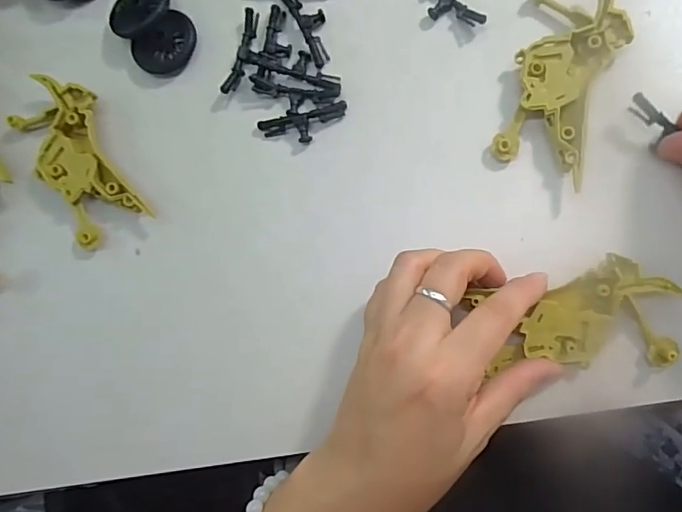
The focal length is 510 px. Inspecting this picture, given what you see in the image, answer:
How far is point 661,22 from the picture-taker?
23.8 cm

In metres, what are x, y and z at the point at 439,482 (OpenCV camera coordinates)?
(0.042, 0.093, 0.209)

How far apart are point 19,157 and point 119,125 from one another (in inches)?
2.47

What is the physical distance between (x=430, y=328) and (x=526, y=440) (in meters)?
0.250

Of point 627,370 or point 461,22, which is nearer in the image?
point 627,370

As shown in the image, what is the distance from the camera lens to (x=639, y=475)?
364 millimetres

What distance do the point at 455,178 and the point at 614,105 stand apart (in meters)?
0.088

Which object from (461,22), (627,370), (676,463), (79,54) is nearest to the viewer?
(627,370)

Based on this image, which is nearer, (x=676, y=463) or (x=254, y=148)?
(x=254, y=148)

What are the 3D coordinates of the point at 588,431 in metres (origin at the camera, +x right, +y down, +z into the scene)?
(0.198, 0.140, 0.387)

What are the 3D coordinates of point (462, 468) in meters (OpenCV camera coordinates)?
(0.052, 0.089, 0.211)

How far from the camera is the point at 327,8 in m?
0.280

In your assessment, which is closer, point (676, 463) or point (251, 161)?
point (251, 161)

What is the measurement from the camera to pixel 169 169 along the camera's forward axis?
0.291m

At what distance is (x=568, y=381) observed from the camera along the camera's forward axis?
234 mm

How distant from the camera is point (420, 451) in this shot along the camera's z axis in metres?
0.201

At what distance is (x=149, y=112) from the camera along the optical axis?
30.0cm

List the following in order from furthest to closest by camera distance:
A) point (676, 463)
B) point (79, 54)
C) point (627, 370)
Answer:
point (676, 463), point (79, 54), point (627, 370)

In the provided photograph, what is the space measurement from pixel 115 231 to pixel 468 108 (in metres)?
0.206

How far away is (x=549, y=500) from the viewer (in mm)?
381

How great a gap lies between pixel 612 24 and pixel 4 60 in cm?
34.5

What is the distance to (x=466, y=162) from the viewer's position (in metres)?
0.257

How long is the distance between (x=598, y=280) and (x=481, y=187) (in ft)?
0.240
